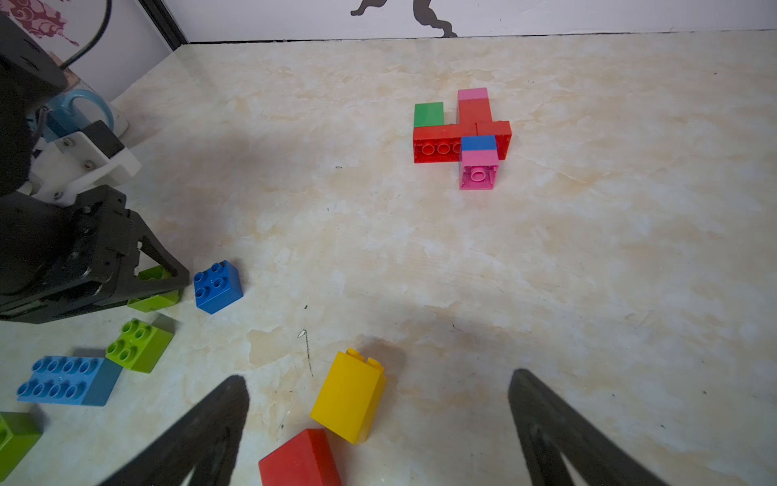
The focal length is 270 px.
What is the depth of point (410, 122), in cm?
34.7
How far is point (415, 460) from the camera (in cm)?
17.2
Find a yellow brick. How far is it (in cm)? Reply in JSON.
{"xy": [349, 397], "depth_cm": 16.8}
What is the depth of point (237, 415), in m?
0.09
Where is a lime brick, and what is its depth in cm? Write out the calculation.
Position in the image: (139, 348)
Edges: (120, 334), (159, 358)
Size in pixels = √((159 − 120)² + (358 − 334)²) = 46 px
Actual size ≈ 3.7 cm
Depth = focal length × actual size / size in pixels = 270 × 3.7 / 46 = 21.7 cm
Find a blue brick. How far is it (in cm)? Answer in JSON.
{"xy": [66, 380], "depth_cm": 22.0}
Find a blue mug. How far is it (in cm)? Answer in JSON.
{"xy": [66, 120], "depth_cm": 35.3}
